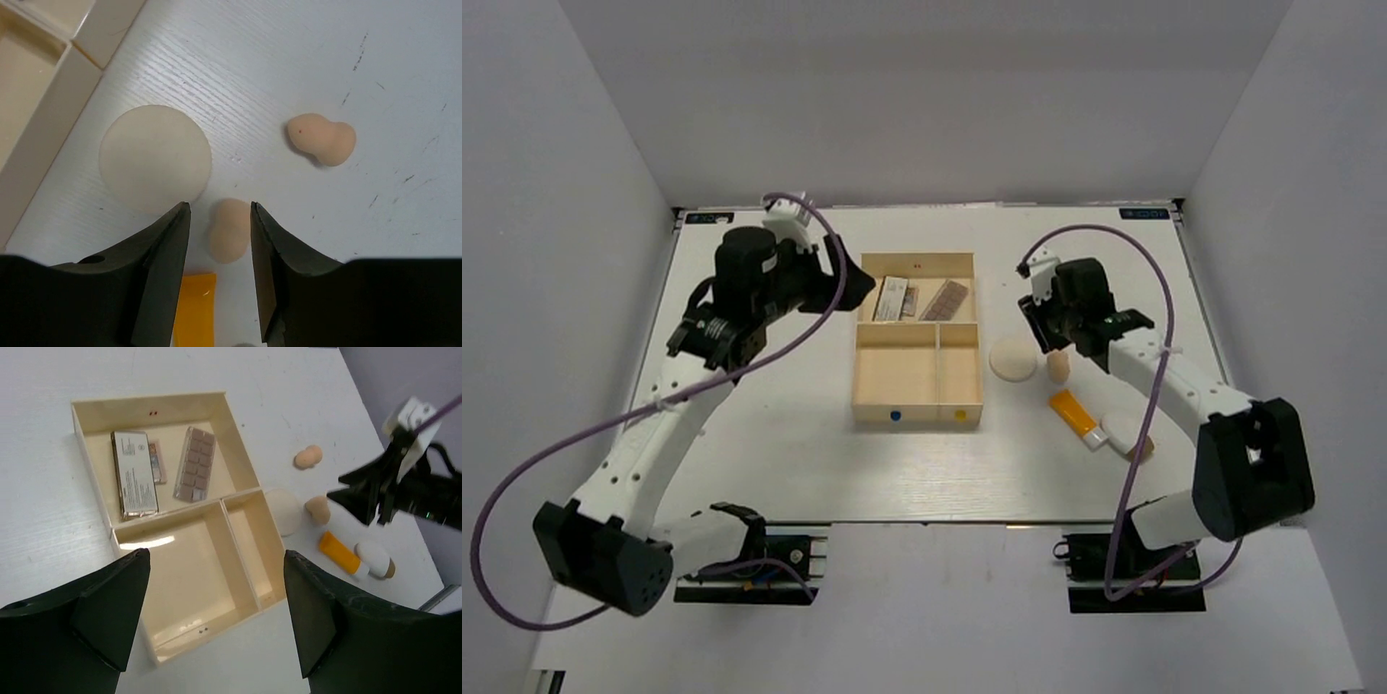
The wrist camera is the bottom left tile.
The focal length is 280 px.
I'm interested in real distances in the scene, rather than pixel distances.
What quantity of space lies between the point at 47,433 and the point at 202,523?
255 mm

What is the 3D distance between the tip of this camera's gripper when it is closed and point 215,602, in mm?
301

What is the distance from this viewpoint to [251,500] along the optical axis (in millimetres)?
461

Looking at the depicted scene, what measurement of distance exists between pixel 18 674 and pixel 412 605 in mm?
734

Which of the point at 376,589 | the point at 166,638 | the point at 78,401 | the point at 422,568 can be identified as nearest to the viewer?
the point at 78,401

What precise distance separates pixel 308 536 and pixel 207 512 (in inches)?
8.50

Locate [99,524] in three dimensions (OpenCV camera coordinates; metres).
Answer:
(-0.175, 0.003, 0.392)

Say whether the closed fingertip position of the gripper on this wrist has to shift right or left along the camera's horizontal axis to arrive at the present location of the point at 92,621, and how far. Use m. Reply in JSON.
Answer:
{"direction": "left", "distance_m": 0.036}

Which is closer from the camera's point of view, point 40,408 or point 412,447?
point 412,447

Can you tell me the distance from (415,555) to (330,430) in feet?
1.158

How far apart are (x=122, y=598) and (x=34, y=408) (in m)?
0.408

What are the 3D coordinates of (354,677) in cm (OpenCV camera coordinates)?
(3.2, 3.8, 7.0)

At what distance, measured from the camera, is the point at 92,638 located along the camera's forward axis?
8.7 cm

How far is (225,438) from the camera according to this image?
477mm

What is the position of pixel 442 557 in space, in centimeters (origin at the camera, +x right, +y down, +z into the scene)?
(55.2, 8.6, 71.4)

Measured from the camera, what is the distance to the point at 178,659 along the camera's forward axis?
394mm

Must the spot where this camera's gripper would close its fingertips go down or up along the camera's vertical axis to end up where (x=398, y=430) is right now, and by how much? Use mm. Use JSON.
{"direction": "up", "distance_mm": 116}

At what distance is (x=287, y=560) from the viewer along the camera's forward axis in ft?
0.462

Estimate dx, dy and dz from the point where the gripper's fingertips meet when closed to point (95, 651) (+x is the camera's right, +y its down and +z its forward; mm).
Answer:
(-36, 24, -61)

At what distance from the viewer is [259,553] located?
48.0cm

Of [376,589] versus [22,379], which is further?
[376,589]

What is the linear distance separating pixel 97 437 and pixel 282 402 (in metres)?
0.382

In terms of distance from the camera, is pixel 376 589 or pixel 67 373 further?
pixel 376 589

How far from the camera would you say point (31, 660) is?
0.061 metres

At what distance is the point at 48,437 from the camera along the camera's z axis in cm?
39.1

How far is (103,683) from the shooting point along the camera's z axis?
0.311ft

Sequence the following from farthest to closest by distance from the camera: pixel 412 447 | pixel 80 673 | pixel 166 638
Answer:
pixel 166 638, pixel 412 447, pixel 80 673
